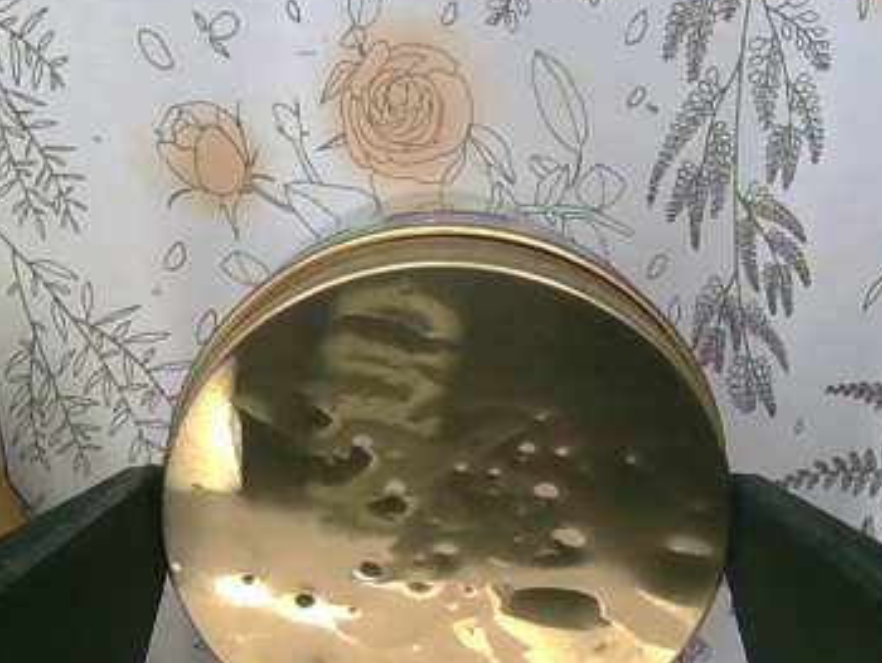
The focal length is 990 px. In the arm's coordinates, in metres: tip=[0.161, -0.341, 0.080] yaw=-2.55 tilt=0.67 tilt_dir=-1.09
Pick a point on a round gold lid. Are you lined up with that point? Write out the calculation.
Round gold lid: at (449, 460)
Where the gripper would land if lowered vertically: (444, 494)
Offset right in the image ≈ 0.000 m
Offset up in the image ≈ 0.009 m
Image right, in the arm's axes = (cos(yaw), sin(yaw)) = (cos(-2.55), sin(-2.55)) = (-0.830, -0.558)
Image up, in the arm's axes = (-sin(yaw), cos(yaw)) = (0.558, -0.830)
Move = offset right · image right + offset up · image up = 0.000 · (-0.830, -0.558) + 0.009 · (0.558, -0.830) = (0.005, -0.007) m
Goal = tip + move = (0.161, -0.341) + (0.005, -0.007) = (0.166, -0.348) m
Distance to move = √(0.005² + (-0.007)²) = 0.009 m
Lined up (within 0.02 m)? 0.009 < 0.02, so yes
